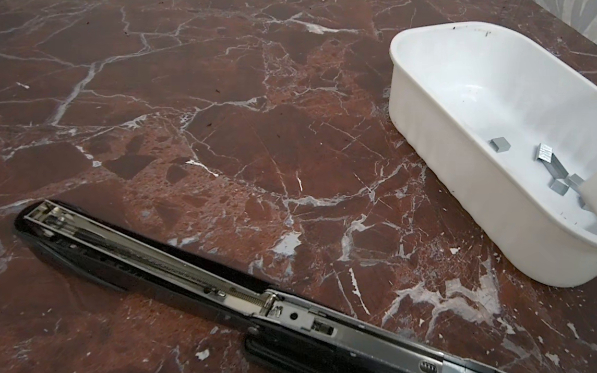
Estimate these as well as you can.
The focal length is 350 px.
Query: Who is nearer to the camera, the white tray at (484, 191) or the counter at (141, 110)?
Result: white tray
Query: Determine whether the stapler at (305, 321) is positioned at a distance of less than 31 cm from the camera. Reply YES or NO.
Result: YES
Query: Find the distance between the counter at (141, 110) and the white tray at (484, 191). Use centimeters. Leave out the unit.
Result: 28.0
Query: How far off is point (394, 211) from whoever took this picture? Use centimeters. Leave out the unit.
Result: 26.0
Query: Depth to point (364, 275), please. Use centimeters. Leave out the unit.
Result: 22.5
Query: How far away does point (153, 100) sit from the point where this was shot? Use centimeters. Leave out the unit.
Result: 33.6
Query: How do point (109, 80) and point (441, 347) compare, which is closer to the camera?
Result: point (441, 347)
